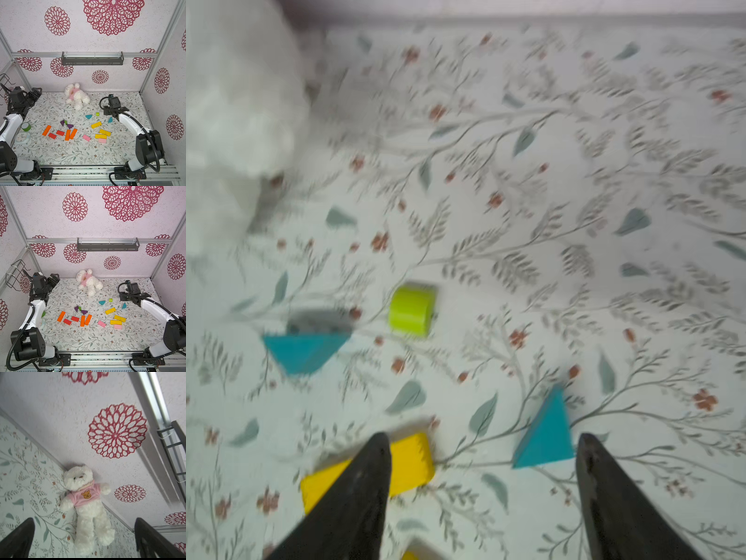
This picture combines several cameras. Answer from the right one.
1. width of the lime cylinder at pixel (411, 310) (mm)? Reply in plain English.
The lime cylinder at pixel (411, 310): about 34 millimetres.
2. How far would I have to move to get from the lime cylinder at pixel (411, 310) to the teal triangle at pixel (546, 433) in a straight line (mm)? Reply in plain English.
125 millimetres
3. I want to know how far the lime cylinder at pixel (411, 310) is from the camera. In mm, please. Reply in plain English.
241 millimetres, roughly.
